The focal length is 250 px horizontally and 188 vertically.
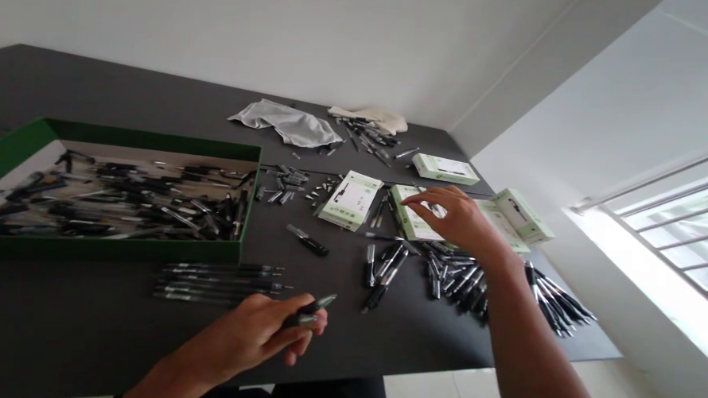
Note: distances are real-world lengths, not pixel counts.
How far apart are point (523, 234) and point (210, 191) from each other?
1.927 feet

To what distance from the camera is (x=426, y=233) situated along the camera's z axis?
447 mm

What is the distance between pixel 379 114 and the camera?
75.0cm

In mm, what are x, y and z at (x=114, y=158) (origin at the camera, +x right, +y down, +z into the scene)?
(-393, -89, 376)

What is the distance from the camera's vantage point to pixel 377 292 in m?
0.352

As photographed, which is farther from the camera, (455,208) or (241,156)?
(241,156)

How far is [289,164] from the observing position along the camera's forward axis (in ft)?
1.644

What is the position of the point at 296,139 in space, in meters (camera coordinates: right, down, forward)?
(-0.133, -0.183, 0.552)

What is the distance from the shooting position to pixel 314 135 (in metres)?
0.571

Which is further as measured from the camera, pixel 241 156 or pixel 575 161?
pixel 575 161

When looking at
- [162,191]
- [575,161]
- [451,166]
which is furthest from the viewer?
[575,161]

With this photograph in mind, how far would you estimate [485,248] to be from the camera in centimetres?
30.8

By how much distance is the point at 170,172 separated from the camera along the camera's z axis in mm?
388

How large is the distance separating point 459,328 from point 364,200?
11.05 inches

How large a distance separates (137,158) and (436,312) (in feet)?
1.865

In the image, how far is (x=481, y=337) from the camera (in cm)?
37.0

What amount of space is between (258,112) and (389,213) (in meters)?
0.465

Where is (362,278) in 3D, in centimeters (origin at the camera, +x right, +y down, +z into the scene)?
(1.2, 15.0, 36.2)

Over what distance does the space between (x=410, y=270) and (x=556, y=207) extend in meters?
1.660

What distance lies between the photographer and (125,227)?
301 mm

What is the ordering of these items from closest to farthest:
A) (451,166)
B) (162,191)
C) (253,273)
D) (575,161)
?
1. (253,273)
2. (162,191)
3. (451,166)
4. (575,161)

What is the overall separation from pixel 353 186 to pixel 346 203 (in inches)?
2.38
